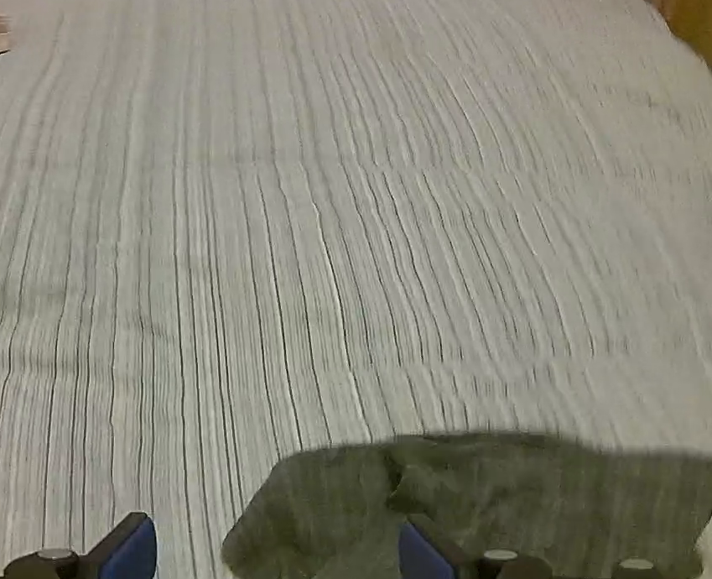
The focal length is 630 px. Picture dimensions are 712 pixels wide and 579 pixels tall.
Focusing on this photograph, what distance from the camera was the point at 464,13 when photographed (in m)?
1.029

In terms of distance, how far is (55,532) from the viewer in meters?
0.373

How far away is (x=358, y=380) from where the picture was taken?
50.9 centimetres

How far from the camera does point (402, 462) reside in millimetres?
453

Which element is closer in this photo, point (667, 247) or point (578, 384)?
point (578, 384)

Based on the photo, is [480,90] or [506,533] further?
[480,90]

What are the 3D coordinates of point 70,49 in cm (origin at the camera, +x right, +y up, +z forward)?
(-39.7, 36.1, 79.8)

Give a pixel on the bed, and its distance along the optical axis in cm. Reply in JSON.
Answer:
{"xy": [248, 192], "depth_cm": 64.1}

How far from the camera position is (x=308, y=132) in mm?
725

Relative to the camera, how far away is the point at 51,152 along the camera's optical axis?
641mm

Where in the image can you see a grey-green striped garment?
[466,535]

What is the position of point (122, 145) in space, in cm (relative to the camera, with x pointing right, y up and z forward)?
(-26.0, 17.0, 66.9)

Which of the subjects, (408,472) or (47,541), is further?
(408,472)

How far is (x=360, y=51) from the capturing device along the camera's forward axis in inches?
34.56

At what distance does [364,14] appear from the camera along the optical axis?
967mm

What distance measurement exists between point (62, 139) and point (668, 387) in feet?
2.327

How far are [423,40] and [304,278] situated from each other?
21.57 inches

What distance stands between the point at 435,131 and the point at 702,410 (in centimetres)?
45.0

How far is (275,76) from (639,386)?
58.1cm
